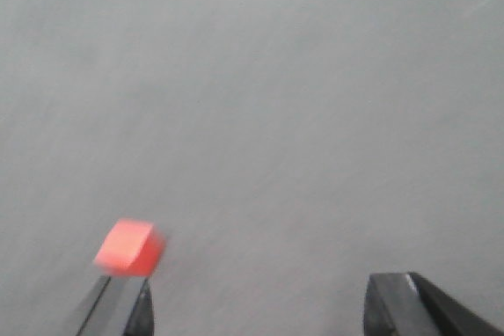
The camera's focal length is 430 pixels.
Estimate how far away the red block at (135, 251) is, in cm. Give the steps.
Real size ≈ 4.9 cm
Edge pixels: (107, 237), (156, 262)
Size in the image = sqrt((156 - 107)^2 + (262 - 237)^2) = 55 px
Depth = focal length * real size / size in the image = 430 * 4.9 / 55 = 38.3 cm
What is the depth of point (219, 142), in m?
0.488
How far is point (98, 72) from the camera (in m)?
0.602
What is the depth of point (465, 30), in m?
0.554
